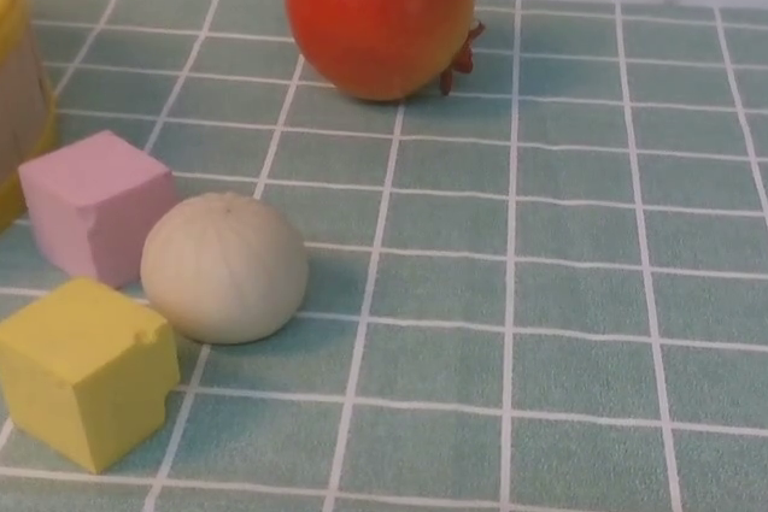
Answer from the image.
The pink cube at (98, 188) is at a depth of 35 cm.
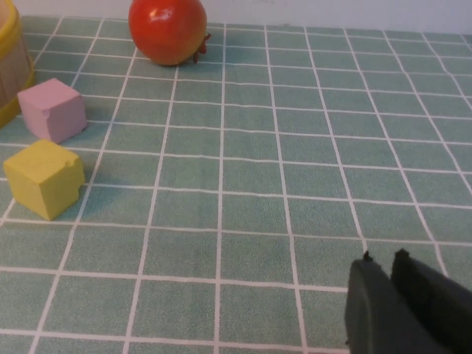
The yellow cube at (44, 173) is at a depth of 29 cm.
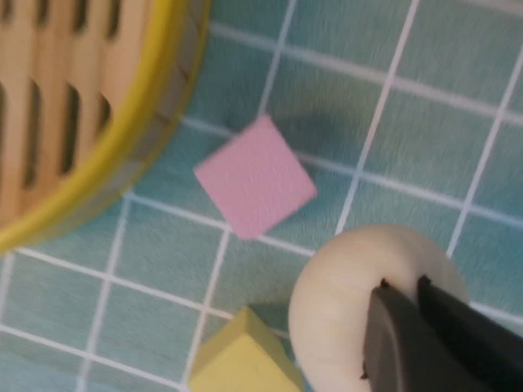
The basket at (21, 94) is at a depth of 20 cm.
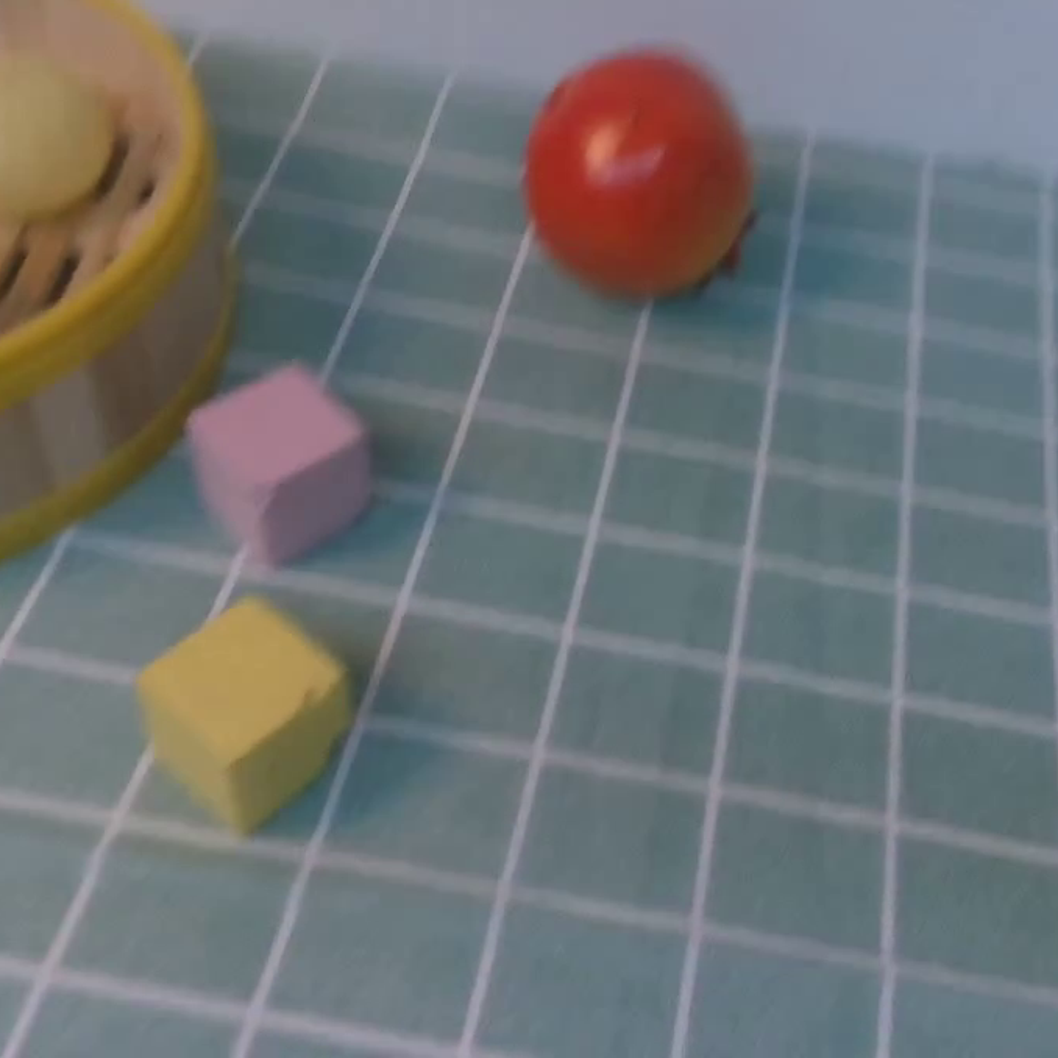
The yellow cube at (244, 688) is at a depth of 34 cm.
